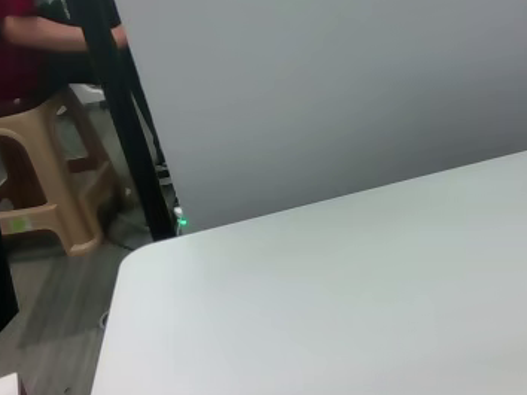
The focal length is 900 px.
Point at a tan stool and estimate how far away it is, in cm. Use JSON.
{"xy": [64, 212], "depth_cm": 242.7}
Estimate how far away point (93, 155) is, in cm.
270.1
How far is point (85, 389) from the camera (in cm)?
187.7
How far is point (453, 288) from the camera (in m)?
0.613
